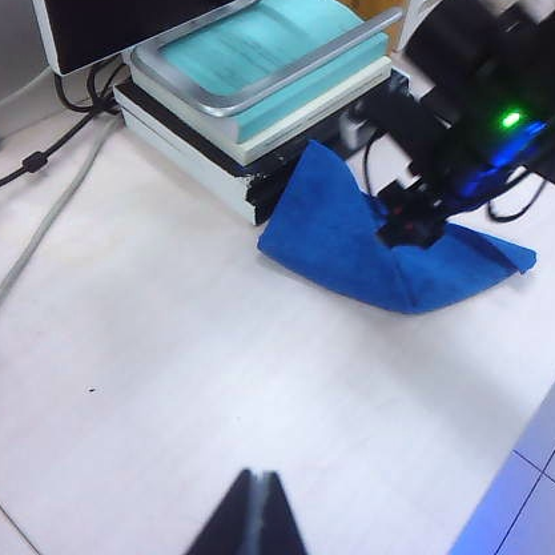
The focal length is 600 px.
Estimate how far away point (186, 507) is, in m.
0.449
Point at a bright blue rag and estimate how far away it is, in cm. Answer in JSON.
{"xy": [320, 234], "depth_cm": 61.9}
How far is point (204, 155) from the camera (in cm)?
62.1
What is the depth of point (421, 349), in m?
0.563
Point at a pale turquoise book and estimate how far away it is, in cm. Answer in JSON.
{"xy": [242, 48], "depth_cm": 66.4}
